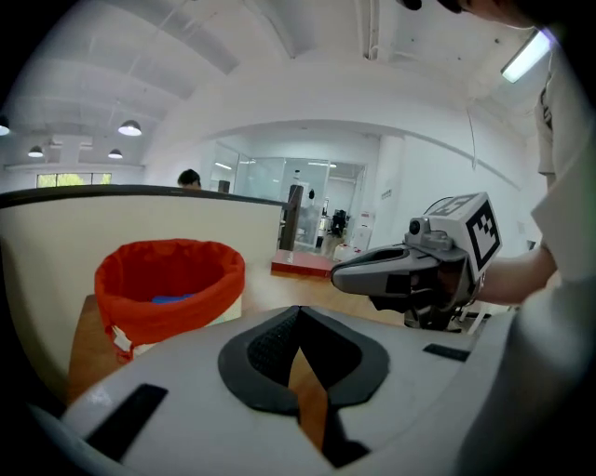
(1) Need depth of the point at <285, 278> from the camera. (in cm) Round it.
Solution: roughly 52 centimetres
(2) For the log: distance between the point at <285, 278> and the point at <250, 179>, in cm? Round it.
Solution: roughly 435 centimetres
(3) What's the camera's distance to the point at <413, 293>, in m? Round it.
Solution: roughly 0.11 metres
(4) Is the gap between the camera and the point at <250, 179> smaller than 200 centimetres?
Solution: no
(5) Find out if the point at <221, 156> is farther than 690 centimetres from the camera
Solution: no
